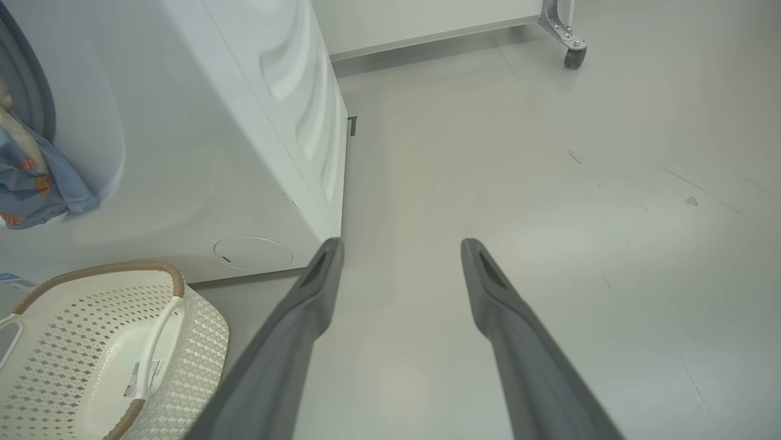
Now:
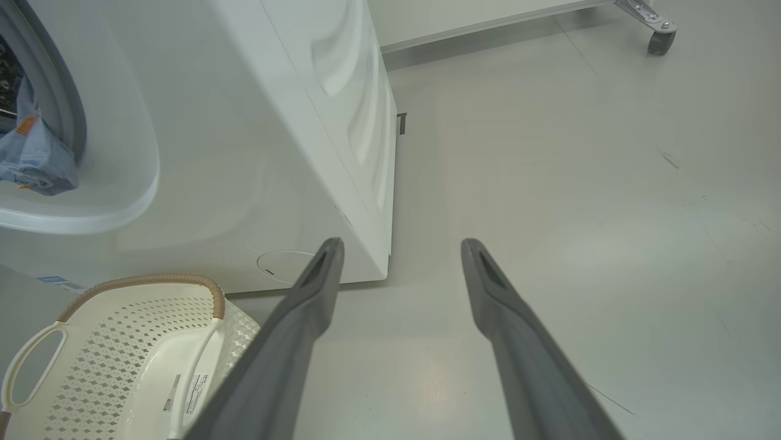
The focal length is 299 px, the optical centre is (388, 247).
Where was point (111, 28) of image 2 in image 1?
[88, 41]
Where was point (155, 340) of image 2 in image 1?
[112, 333]
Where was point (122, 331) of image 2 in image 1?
[79, 324]
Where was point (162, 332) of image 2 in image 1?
[119, 325]
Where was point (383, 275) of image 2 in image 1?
hidden
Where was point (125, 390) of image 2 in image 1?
[83, 381]
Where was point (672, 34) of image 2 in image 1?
[583, 51]
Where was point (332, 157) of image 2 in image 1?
[280, 151]
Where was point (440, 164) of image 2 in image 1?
[387, 163]
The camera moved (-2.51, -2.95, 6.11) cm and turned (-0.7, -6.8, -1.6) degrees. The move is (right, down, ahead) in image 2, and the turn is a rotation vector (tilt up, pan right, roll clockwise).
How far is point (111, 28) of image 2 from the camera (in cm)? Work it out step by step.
In image 1: (88, 41)
Lens distortion: too large to triangulate
Estimated depth ≈ 17.4 cm
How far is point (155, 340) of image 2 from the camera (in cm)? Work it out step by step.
In image 1: (112, 333)
Lens distortion: too large to triangulate
Estimated depth ≈ 51.5 cm
